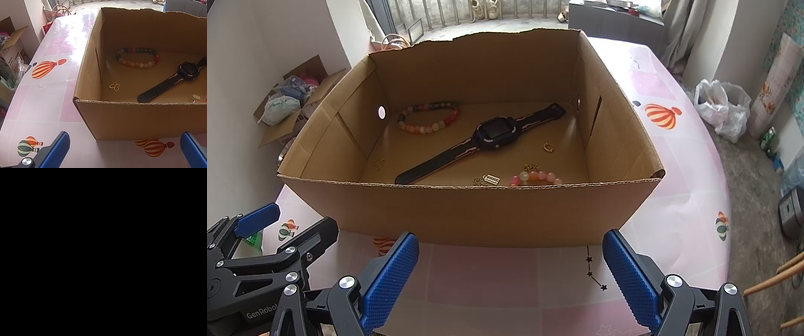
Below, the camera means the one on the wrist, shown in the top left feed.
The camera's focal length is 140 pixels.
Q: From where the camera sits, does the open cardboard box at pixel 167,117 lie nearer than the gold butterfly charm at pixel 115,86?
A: Yep
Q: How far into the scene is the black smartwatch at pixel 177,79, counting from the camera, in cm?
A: 25.1 cm
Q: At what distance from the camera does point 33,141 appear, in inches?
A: 8.2 in
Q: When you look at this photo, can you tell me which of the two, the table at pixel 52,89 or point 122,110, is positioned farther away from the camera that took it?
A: The table at pixel 52,89
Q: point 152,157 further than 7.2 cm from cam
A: Yep
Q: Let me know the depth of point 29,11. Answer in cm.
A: 79.7 cm
